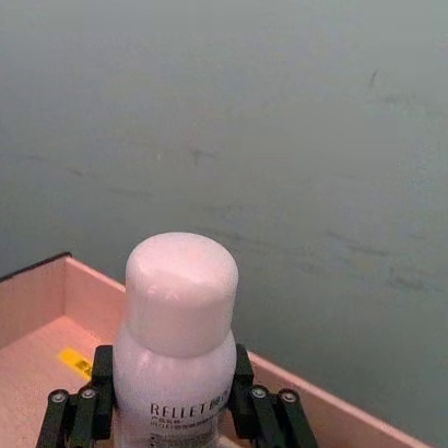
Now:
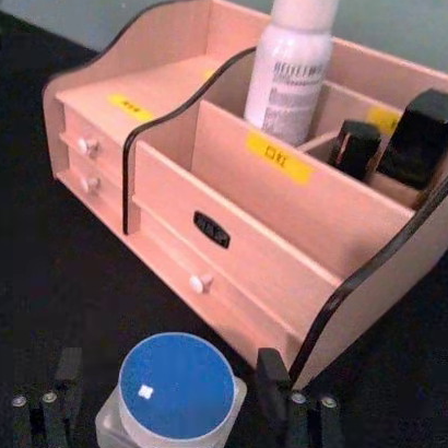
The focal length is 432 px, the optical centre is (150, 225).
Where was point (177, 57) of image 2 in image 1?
[26, 329]
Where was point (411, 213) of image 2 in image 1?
out of view
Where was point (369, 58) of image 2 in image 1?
[257, 367]
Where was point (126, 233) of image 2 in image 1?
out of view
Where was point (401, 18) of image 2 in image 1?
[280, 277]
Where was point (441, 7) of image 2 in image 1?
[319, 272]
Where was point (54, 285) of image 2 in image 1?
out of view
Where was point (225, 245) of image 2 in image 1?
out of view
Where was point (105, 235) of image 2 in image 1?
out of view
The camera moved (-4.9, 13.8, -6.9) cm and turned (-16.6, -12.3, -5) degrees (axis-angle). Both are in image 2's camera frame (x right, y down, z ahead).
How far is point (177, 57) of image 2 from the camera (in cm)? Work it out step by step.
Match in image 1: (26, 329)
Lens distortion: small
Corrected for the turn = (26, 329) rotated by (16.6, 12.3, 5) degrees = (121, 194)
Parallax in y = 194 − 57 = 137 px
Pixels from centre = 194 − 225 = -31 px
Depth = (focal length × move down − pixels from centre × move ahead) ÷ parallax = (432 × 13.8 − (-31) × (-6.9)) ÷ 137 = (5961.6 − 213.9) ÷ 137 = 5747.7 ÷ 137 = 42.0 cm
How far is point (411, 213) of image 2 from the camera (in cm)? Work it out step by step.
Match in image 1: out of view, so can't triangulate
Estimated depth ≈ 21.6 cm
